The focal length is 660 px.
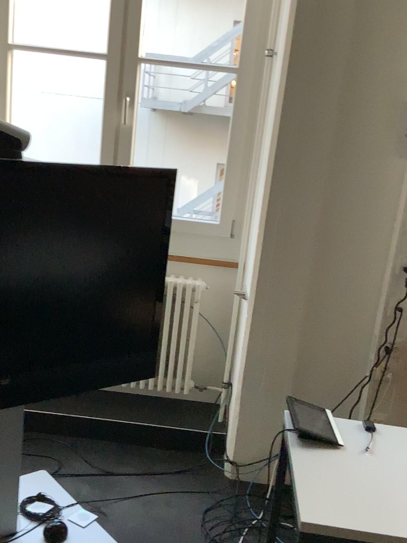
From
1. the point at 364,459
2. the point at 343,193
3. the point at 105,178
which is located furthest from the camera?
the point at 343,193

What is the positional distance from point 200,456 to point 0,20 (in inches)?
90.0

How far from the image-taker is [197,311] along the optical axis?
3335 mm

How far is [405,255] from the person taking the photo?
8.96 feet

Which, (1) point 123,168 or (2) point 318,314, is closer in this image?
(1) point 123,168

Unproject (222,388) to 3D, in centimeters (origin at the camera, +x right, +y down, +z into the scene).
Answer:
(10, 62, 346)

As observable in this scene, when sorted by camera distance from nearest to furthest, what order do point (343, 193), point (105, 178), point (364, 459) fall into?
1. point (364, 459)
2. point (105, 178)
3. point (343, 193)

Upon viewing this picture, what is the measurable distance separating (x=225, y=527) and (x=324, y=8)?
81.7 inches

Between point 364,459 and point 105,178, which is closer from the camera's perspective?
point 364,459

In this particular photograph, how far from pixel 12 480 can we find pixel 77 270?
2.63 ft

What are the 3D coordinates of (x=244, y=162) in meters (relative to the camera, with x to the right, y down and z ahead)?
(0.19, -0.52, 3.18)

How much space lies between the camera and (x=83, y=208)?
2.24 m

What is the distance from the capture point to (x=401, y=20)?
2555mm

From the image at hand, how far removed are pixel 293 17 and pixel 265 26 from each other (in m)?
0.36

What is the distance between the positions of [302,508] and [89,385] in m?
1.08

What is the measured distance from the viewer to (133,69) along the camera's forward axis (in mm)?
3133

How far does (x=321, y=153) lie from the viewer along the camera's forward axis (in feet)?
8.75

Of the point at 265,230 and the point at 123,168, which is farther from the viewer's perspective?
the point at 265,230

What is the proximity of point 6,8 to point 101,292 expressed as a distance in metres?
1.62

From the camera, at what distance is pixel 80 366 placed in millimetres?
2379

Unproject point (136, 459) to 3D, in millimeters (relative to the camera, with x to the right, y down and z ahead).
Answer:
(-319, 889, 3070)

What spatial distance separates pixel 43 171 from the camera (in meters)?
2.10

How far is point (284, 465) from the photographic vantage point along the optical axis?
2.15 meters
